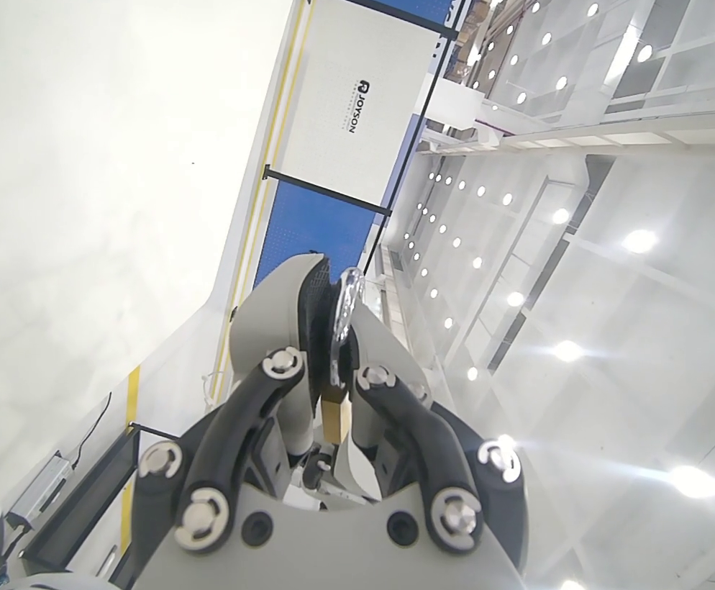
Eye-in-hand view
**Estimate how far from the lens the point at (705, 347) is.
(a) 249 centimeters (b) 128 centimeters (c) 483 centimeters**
c

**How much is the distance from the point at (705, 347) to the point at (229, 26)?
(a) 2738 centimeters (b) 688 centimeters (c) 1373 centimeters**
b

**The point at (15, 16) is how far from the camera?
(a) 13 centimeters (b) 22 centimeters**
a

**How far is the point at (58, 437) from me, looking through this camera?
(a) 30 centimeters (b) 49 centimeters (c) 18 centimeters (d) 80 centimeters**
a

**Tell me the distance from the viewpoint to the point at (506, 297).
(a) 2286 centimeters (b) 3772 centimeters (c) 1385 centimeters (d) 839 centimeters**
d

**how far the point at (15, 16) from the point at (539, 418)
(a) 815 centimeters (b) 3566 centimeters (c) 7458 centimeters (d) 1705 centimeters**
a

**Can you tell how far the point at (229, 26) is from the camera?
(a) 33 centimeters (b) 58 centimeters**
a

